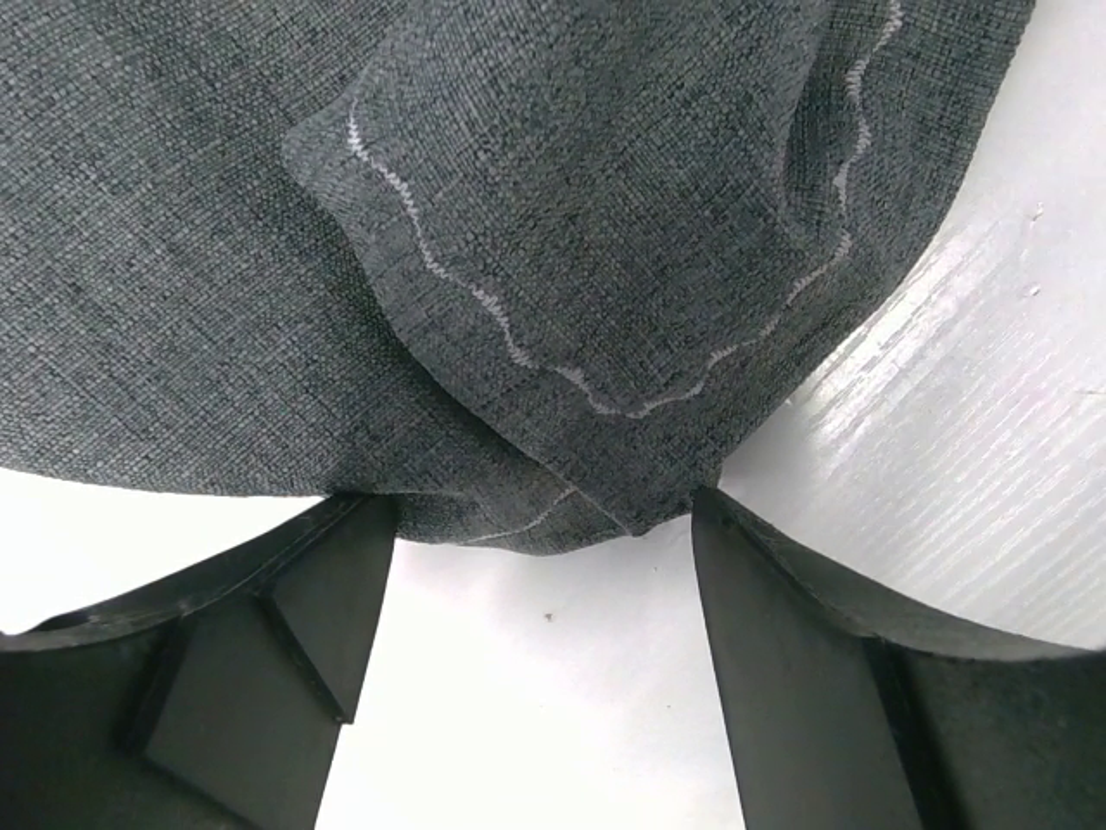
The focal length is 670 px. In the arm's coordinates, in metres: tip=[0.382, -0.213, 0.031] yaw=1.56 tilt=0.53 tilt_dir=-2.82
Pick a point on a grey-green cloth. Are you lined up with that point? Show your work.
Grey-green cloth: pixel (489, 263)
Going straight down, the gripper lands at: (536, 500)
Gap right in the image ≈ 0.001 m
Gap up in the image ≈ 0.058 m
Image right, in the arm's axes = (cos(yaw), sin(yaw)) = (cos(1.56), sin(1.56)) = (0.011, 1.000)
Image up, in the arm's axes = (-sin(yaw), cos(yaw)) = (-1.000, 0.011)
Move = gap right * image right + gap up * image up = 0.001 * (0.011, 1.000) + 0.058 * (-1.000, 0.011) = (-0.058, 0.002) m
Goal = tip + move = (0.382, -0.213) + (-0.058, 0.002) = (0.324, -0.211) m
Length of the move = sqrt((-0.058)^2 + 0.002^2) = 0.058 m
Lined up (within 0.02 m)? 0.058 >= 0.02, so no
